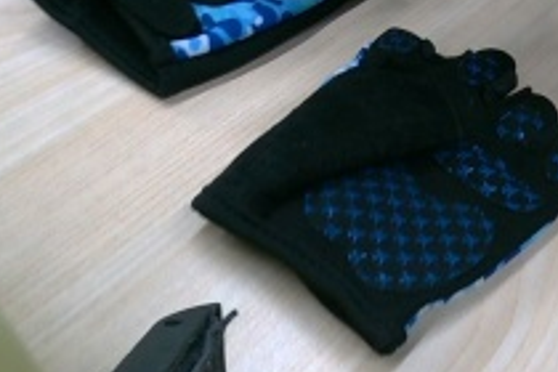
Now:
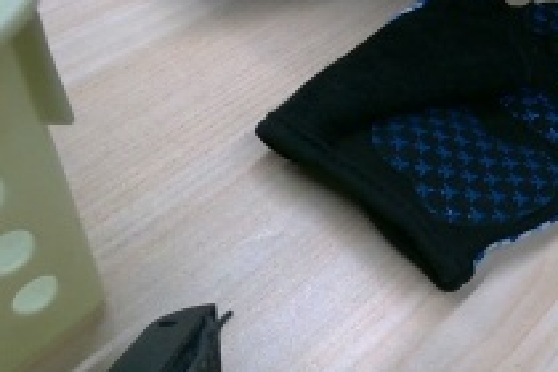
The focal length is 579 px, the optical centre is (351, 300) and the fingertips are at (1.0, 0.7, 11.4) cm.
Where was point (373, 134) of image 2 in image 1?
[306, 202]
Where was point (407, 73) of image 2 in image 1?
[339, 139]
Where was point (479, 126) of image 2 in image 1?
[413, 184]
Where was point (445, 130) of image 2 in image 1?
[379, 192]
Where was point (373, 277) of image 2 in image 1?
[310, 345]
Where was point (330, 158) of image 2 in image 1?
[263, 231]
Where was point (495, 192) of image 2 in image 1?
[427, 254]
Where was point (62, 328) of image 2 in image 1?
out of view
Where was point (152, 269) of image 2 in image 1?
[94, 350]
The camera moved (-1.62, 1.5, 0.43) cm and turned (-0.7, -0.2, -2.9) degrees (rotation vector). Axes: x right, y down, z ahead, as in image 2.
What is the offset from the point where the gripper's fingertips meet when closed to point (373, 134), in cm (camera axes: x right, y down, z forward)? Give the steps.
Same point in image 1: (306, 202)
Lens distortion: small
Corrected for the turn = (306, 202) rotated by (0.7, 0.2, 2.9) degrees = (313, 193)
Parallax in x = 313 - 373 = -60 px
Pixels from centre = 313 - 351 = -38 px
Depth = (focal length × move right - pixels from centre × move ahead) / parallax = (579 × (-1.62) - (-38) × 0.43) / (-60) = (-937.98 - (-16.34)) / (-60) = -921.64 / (-60) = 15.4 cm
Right of the camera = (x - centre x) × depth / focal length = (373 - 351) × 15.4 / 579 = 0.6 cm
Down from the camera = (y - centre y) × depth / focal length = (134 - 300) × 15.4 / 579 = -4.4 cm
Offset = (right, down, depth) - fingertips = (0.6, -4.4, 15.4) - (1.0, 0.7, 11.4) = (-0.4, -5.1, 4.0) cm
Between the fingers? no
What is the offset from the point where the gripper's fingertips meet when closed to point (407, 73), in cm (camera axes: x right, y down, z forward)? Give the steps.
Same point in image 1: (339, 139)
Lens distortion: small
Corrected for the turn = (339, 139) rotated by (0.7, 0.2, 2.9) degrees = (349, 131)
Parallax in x = 349 - 407 = -58 px
Pixels from centre = 349 - 351 = -2 px
Depth = (focal length × move right - pixels from centre × move ahead) / parallax = (579 × (-1.62) - (-2) × 0.43) / (-58) = (-937.98 - (-0.86)) / (-58) = -937.12 / (-58) = 16.2 cm
Right of the camera = (x - centre x) × depth / focal length = (407 - 351) × 16.2 / 579 = 1.6 cm
Down from the camera = (y - centre y) × depth / focal length = (73 - 300) × 16.2 / 579 = -6.4 cm
Offset = (right, down, depth) - fingertips = (1.6, -6.4, 16.2) - (1.0, 0.7, 11.4) = (0.6, -7.1, 4.8) cm
Between the fingers? no
